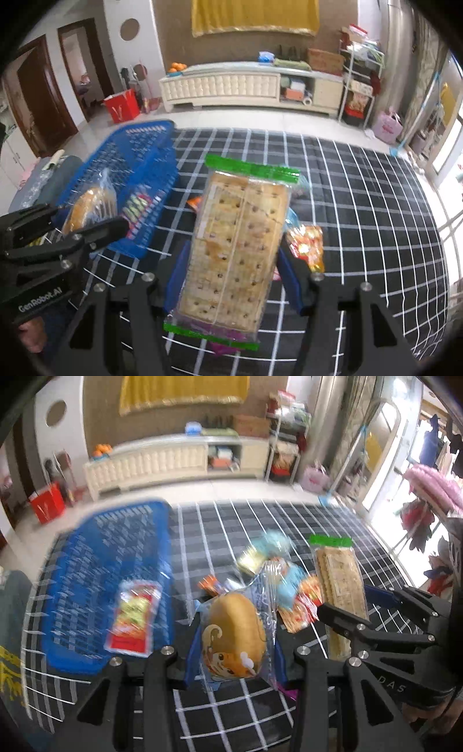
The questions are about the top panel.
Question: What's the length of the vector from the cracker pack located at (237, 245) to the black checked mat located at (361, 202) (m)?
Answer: About 0.344 metres

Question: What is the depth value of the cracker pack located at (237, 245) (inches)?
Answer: About 3.9 inches

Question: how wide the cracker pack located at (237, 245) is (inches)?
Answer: About 2.0 inches

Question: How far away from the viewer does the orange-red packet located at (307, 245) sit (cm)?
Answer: About 25.9 centimetres

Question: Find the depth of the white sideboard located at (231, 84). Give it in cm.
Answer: About 131.3 centimetres

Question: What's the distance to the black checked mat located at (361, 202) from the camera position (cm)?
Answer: About 30.7 centimetres

